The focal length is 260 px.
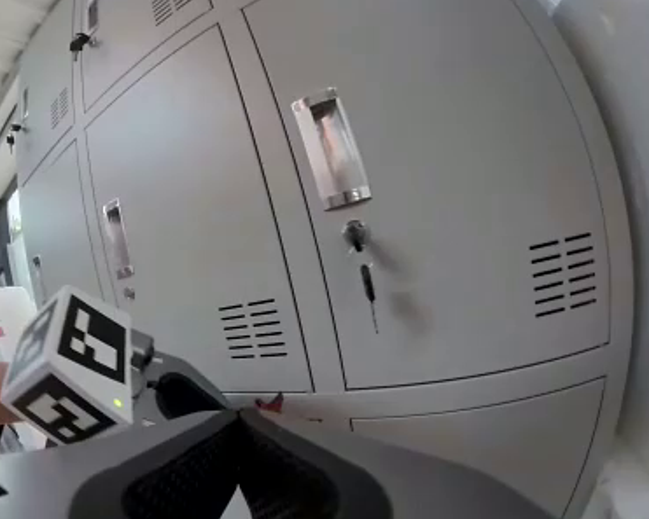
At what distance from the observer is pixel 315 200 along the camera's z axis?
23.5 cm

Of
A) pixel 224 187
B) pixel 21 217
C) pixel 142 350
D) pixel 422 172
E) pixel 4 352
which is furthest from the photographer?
pixel 4 352

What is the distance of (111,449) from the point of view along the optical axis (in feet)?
0.163

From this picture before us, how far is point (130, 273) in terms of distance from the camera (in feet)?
0.915

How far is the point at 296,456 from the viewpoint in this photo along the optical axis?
69 millimetres

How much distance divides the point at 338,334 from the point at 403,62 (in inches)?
9.77

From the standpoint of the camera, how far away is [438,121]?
0.702ft

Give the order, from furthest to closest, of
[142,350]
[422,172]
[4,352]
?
1. [4,352]
2. [422,172]
3. [142,350]

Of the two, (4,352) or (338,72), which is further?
(4,352)

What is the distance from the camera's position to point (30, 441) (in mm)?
646

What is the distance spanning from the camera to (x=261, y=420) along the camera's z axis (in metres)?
0.090

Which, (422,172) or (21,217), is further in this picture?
(21,217)

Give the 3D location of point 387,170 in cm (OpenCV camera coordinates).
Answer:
(5.4, -7.3, 22.4)

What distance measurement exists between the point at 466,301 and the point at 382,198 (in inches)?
4.29

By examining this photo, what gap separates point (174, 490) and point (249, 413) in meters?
0.043

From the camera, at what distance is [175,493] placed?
5.3 cm

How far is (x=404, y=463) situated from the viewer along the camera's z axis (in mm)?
70

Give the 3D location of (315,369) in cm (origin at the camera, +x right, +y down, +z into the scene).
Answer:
(-0.5, 10.5, 24.5)

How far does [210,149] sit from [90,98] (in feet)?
0.904

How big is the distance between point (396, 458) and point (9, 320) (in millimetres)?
1775

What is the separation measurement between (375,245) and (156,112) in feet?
0.952

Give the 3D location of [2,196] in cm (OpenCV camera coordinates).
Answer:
(-315.7, -75.8, 138.9)

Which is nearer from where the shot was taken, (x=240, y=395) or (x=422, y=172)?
(x=422, y=172)
